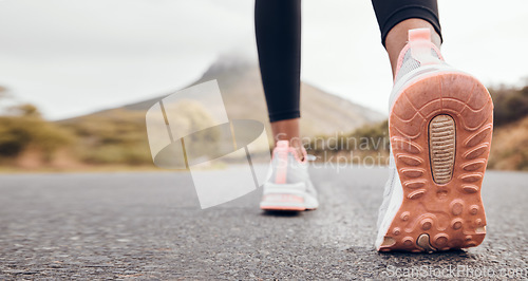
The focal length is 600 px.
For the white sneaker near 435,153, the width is 3.7 inches.
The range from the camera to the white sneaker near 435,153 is 23.5 inches.
